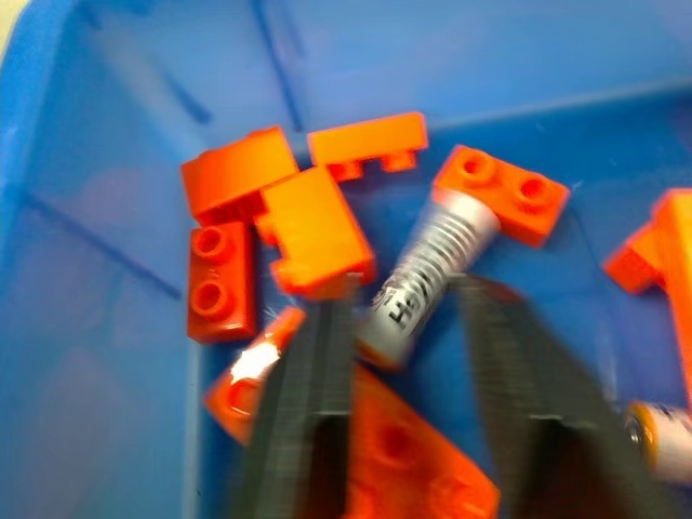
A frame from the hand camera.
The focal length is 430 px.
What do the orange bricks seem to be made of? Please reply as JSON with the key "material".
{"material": "plastic"}
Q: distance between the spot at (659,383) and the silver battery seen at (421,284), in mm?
66 mm.
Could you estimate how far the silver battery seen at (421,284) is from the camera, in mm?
110 mm.
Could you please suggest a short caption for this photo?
Gripper over bricks and batteries
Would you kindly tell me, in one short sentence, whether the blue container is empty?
No, the blue container has several things in it.
